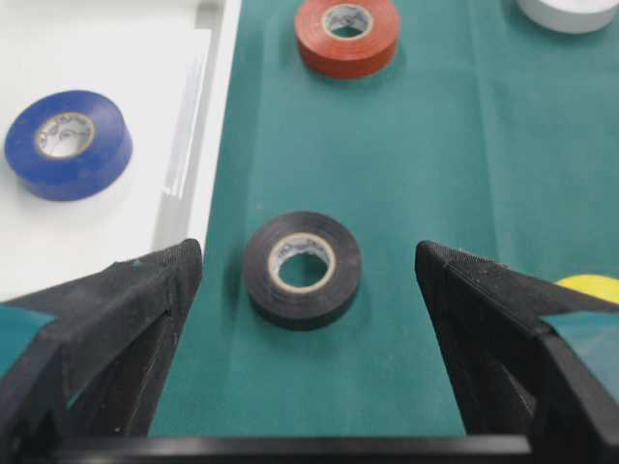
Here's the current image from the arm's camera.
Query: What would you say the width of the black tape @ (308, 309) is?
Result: about 6.4 centimeters
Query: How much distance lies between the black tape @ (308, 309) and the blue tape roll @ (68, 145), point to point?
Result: about 20.0 centimeters
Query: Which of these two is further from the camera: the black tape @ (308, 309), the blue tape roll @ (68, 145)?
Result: the blue tape roll
